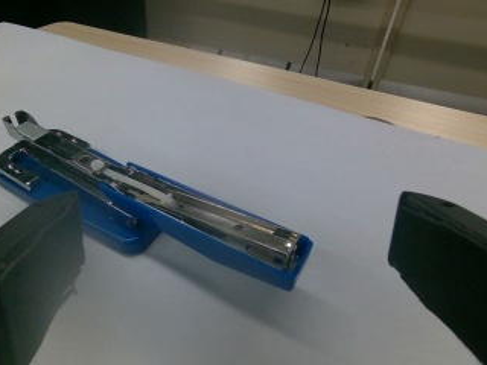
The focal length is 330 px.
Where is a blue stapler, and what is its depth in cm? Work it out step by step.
Location: (137, 204)
Edges: (126, 253), (160, 176)
Size in pixels = sqrt((160 - 126)^2 + (253 - 176)^2) = 84 px
Physical size: about 4.6 cm
Distance from the camera = focal length * physical size / size in pixels = 330 * 4.6 / 84 = 18.1 cm
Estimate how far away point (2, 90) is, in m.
0.338
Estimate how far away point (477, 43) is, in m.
1.076
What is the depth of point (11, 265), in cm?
5.7
